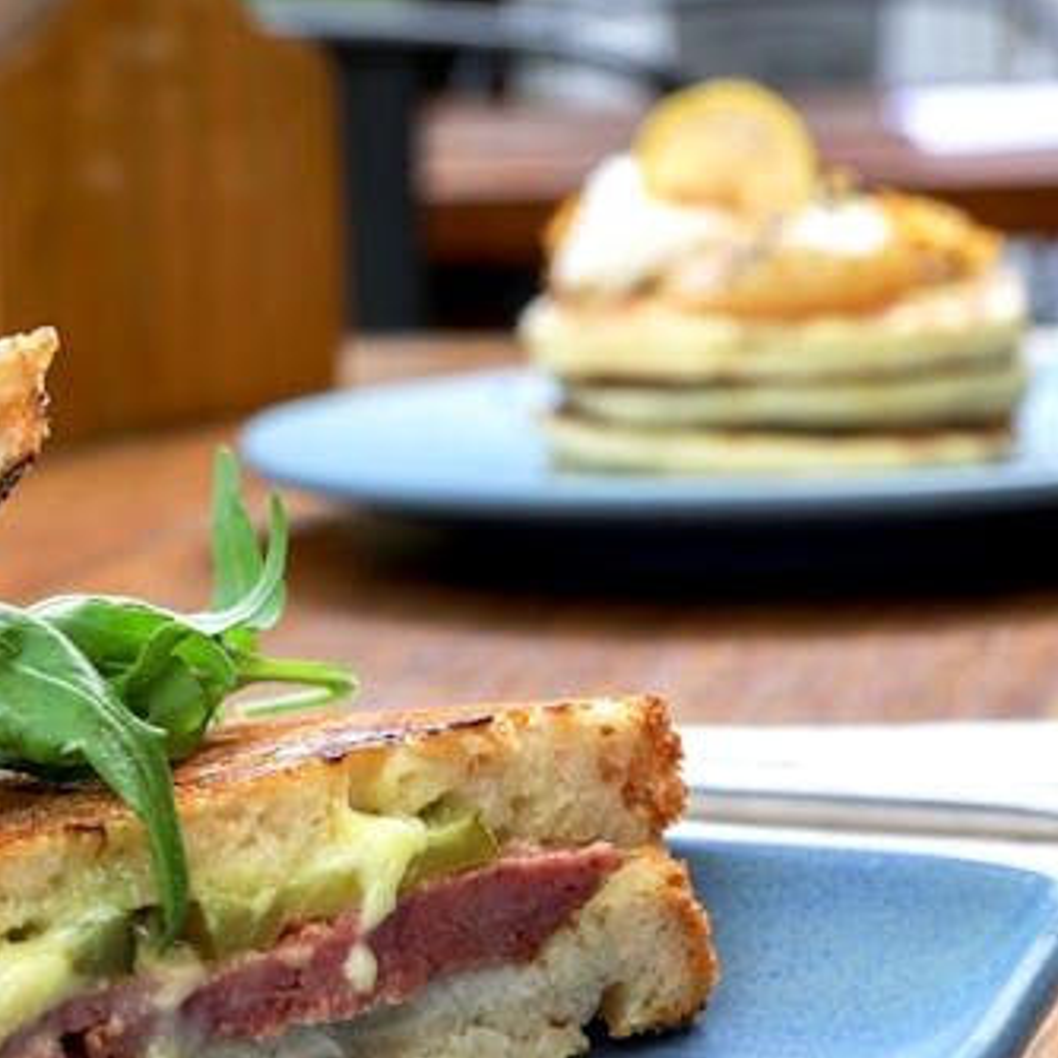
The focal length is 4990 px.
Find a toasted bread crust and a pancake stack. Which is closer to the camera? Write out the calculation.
Toasted bread crust: at (36, 869), depth ≈ 56.7 cm
Pancake stack: at (768, 308), depth ≈ 110.0 cm
Depths: 56.7 < 110.0
Closer: toasted bread crust
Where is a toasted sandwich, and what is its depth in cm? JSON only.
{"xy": [80, 964], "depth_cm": 56.7}
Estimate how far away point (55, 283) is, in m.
1.263
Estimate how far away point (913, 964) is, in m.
0.602
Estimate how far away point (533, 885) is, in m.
0.601
